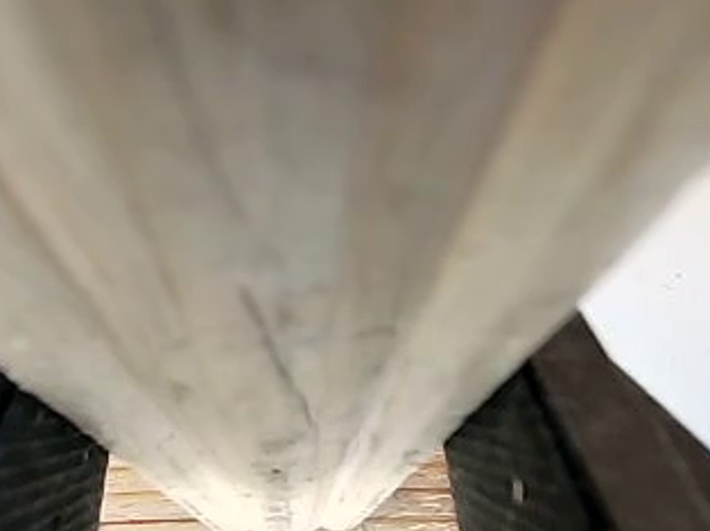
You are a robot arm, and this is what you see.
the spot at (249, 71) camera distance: 39 millimetres
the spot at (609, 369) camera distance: 71 millimetres
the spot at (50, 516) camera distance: 68 millimetres
